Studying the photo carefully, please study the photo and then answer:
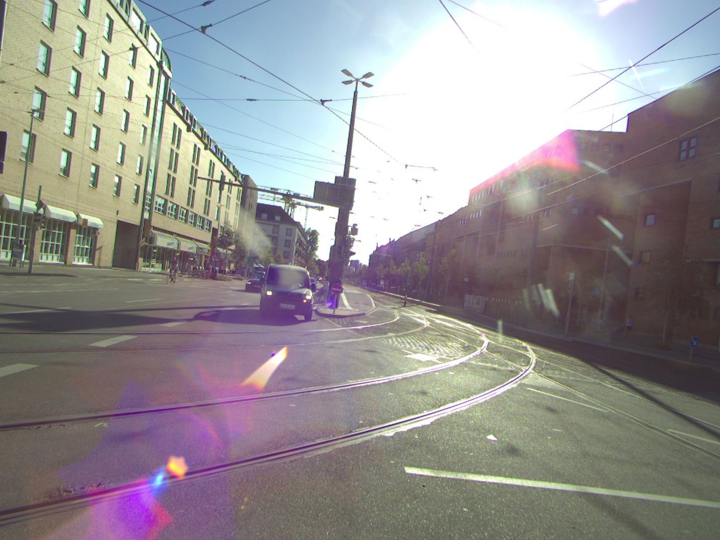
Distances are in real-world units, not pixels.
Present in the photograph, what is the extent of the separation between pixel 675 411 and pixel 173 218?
5335 cm

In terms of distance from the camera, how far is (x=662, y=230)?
133 ft

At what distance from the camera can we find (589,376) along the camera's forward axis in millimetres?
10702

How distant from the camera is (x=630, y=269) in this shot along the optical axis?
51.4 metres

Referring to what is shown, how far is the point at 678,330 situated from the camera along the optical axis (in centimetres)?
3682

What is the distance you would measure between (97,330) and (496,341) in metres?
13.0

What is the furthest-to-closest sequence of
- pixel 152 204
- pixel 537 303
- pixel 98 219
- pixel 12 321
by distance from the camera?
pixel 537 303 > pixel 152 204 > pixel 98 219 > pixel 12 321

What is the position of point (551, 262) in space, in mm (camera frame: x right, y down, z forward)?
(22056, -791, 52060)

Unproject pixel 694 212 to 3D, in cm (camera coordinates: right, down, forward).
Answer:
(2692, -447, 3708)

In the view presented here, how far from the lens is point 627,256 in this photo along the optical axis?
2027 inches

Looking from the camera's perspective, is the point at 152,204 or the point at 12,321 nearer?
the point at 12,321

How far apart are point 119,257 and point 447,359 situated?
42409 mm

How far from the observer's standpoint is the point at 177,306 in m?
14.4

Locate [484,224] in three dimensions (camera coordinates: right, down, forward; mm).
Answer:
(21312, -7376, 77152)

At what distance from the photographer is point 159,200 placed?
50.3 meters

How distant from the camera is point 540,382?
8924 mm

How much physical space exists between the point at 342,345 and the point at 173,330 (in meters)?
3.75

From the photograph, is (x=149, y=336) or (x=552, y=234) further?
(x=552, y=234)

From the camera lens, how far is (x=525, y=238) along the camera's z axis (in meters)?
59.2

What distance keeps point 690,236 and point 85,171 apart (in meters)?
47.9

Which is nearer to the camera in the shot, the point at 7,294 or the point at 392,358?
the point at 392,358

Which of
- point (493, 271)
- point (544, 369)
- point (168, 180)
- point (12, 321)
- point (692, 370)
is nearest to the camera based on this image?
point (12, 321)

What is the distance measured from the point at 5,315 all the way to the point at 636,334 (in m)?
45.9
